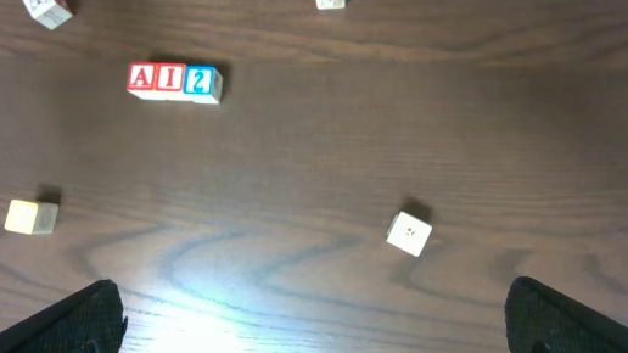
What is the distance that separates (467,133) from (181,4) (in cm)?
33.6

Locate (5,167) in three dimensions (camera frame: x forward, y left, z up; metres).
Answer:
(0.427, 0.341, 0.010)

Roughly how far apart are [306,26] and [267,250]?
0.237 meters

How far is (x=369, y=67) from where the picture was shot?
0.405 meters

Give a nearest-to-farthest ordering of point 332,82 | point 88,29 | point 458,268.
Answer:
point 458,268
point 332,82
point 88,29

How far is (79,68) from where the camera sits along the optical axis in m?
0.432

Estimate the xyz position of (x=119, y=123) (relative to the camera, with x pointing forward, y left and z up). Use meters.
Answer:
(0.421, 0.210, 0.057)

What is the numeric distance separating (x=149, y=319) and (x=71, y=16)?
34.7 cm

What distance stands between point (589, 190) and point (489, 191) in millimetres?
91

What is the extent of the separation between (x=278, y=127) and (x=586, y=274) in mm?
323

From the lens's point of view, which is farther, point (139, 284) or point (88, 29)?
point (88, 29)

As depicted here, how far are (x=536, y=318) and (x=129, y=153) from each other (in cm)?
41.5

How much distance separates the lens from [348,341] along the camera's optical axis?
1.241ft

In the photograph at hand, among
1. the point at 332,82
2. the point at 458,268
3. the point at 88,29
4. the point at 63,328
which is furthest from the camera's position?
the point at 88,29

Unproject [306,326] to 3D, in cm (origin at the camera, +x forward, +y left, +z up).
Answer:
(38.3, 0.8, -14.4)

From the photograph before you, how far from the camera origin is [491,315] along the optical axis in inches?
14.56

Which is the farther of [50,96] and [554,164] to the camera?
[50,96]

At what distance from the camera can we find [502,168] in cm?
38.3

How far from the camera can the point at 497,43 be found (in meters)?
0.397

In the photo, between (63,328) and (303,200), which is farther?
(303,200)

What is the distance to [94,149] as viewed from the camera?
1.380 feet

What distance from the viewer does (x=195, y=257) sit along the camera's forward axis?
1.309 ft

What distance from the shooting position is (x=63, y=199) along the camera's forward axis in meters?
0.417
